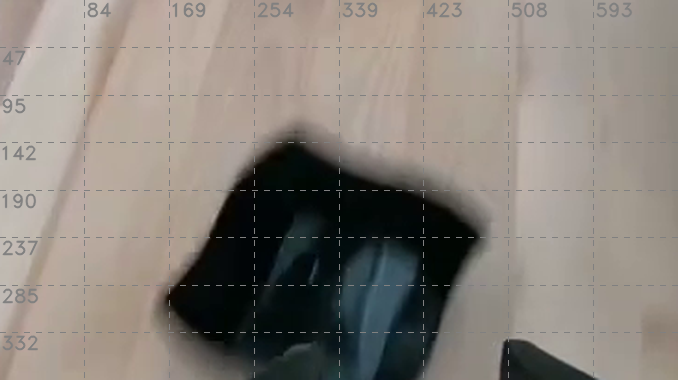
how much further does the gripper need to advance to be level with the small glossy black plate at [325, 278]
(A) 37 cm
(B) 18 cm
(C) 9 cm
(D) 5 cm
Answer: (C)
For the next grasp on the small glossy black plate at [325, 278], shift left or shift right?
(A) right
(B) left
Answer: (B)
